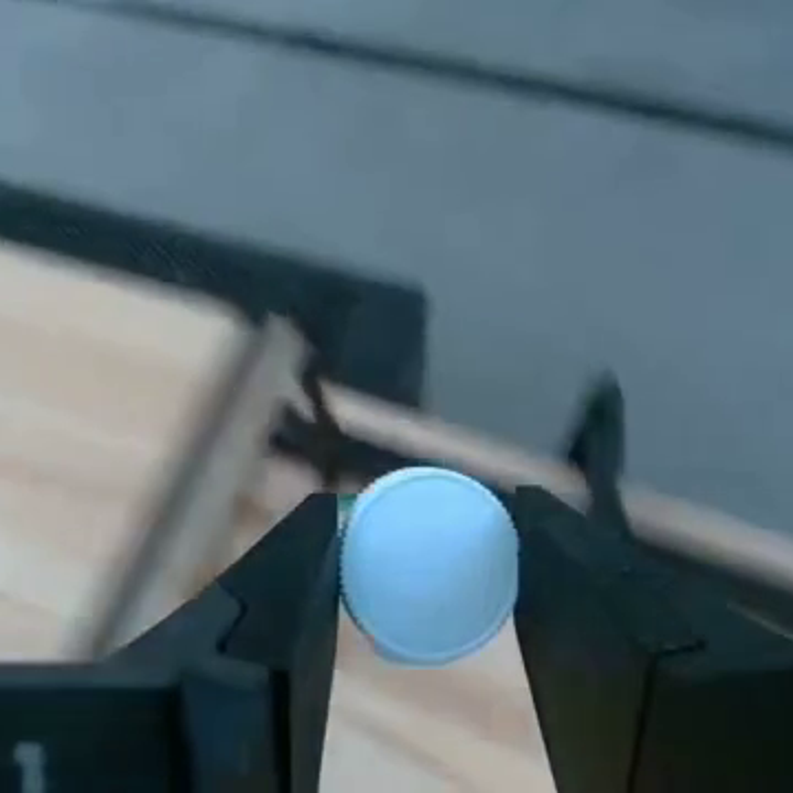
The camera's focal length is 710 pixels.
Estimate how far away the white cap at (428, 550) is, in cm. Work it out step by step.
Real span ~ 2.6 cm
Endpoints: (428, 468), (428, 666)
Apparent span = 666 - 468 = 198 px
Depth = focal length * real span / apparent span = 710 * 2.6 / 198 = 9.3 cm
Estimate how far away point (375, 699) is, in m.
0.335
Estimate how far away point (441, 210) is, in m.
1.398
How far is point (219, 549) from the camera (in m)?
0.237
